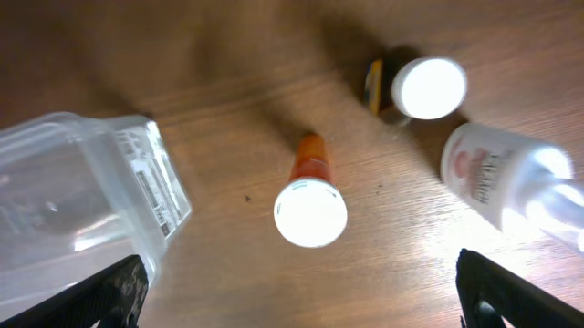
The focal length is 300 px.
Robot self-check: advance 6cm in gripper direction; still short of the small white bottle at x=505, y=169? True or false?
true
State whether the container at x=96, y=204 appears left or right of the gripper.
For the container at x=96, y=204, it's left.
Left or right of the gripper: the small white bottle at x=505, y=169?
Right!
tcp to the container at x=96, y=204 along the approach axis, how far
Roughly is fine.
4in forward.
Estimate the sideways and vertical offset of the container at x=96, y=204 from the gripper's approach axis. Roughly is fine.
Shift 6in left and 2in down.
